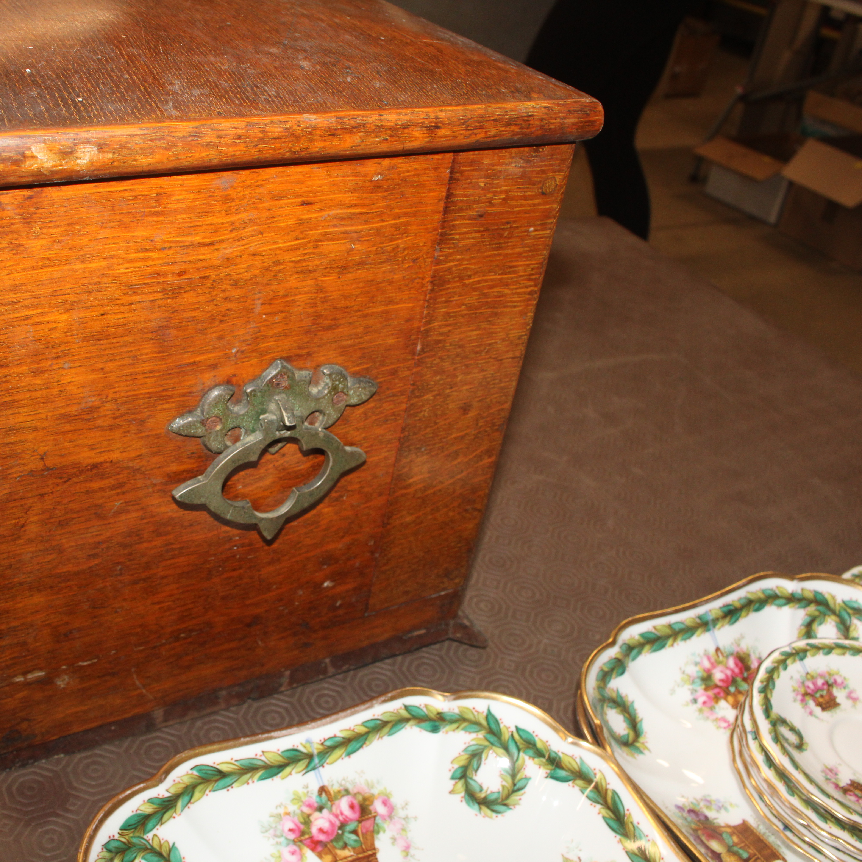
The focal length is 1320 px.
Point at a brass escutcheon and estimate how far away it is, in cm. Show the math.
Location: (269, 432)
Edge pixels: (173, 496), (367, 378)
Span in the image = √((367 - 173)² + (496 - 378)²) = 227 px
Physical span ≈ 12.2 cm
Depth = focal length · physical span / span in the image = 1320 · 12.2 / 227 = 70.9 cm
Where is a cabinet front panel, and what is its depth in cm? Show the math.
Location: (114, 392)
Edge pixels: (26, 743), (279, 169)
Span in the image = √((279 - 26)² + (743 - 169)²) = 627 px
Physical span ≈ 32.5 cm
Depth = focal length · physical span / span in the image = 1320 · 32.5 / 627 = 68.4 cm
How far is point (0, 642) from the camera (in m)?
0.723
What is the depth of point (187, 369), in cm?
67.6
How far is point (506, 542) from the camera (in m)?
1.041
